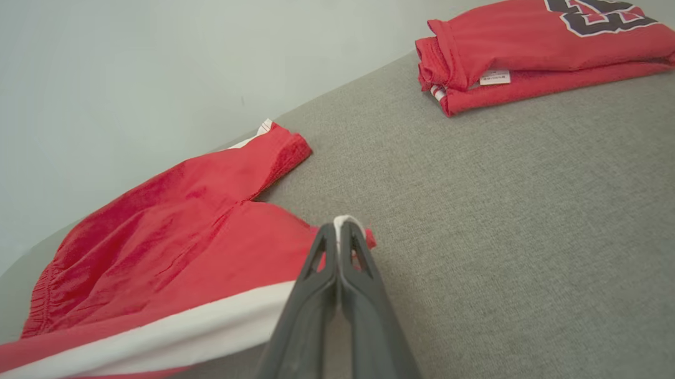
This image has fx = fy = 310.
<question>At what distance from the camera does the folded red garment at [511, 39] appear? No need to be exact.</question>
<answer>28 cm</answer>
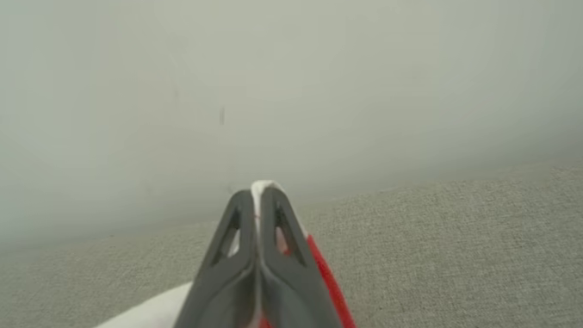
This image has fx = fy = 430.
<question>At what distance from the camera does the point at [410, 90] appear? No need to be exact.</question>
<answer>36 cm</answer>
